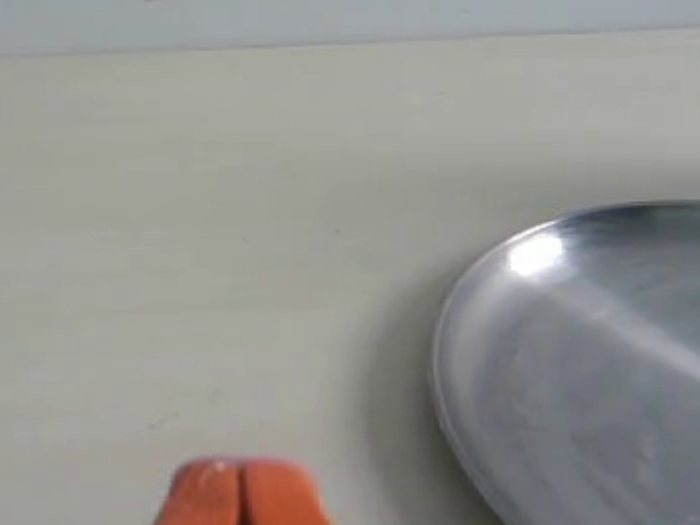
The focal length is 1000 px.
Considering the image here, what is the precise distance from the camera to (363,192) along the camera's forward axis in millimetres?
516

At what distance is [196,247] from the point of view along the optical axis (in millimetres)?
468

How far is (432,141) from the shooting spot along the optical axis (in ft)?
1.850

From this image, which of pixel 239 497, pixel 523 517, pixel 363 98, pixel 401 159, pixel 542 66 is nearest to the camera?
pixel 239 497

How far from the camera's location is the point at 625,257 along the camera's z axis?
468 millimetres

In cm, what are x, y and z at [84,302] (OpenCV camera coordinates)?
(-11.6, 1.7, 42.8)

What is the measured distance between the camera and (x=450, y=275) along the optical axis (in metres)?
0.458

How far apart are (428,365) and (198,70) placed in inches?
12.17

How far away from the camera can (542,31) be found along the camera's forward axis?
27.24 inches

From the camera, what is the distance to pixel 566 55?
0.663 metres

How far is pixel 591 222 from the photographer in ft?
1.557

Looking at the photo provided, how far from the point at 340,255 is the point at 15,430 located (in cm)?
17.3

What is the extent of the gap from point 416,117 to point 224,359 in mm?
239

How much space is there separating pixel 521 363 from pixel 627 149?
0.202 meters

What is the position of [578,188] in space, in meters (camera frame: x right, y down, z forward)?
(0.115, -0.037, 0.525)

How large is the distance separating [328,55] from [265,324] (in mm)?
286

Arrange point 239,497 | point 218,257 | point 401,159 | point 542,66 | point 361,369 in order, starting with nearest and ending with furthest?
point 239,497
point 361,369
point 218,257
point 401,159
point 542,66

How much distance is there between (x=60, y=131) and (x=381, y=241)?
0.207 meters

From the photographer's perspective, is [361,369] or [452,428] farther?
[361,369]

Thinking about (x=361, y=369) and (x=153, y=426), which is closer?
(x=153, y=426)

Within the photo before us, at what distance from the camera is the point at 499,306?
431 mm

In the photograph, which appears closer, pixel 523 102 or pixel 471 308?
pixel 471 308

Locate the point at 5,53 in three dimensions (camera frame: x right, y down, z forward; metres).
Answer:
(-0.225, -0.137, 0.639)
